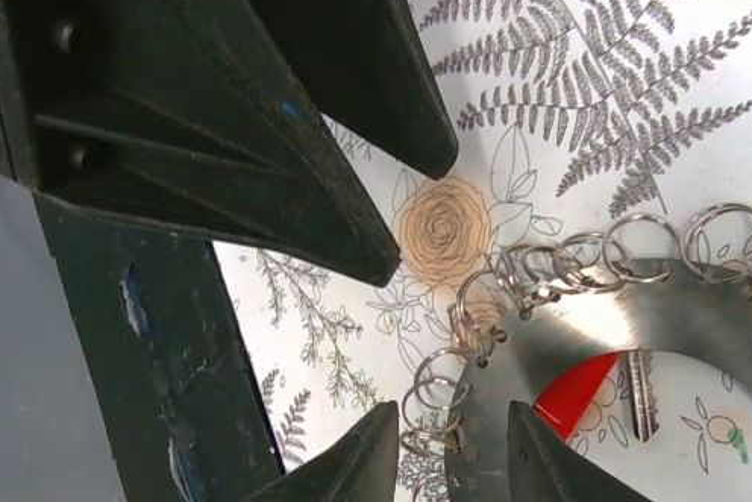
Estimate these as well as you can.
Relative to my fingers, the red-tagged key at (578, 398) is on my right.
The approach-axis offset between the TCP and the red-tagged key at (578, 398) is 3 centimeters.
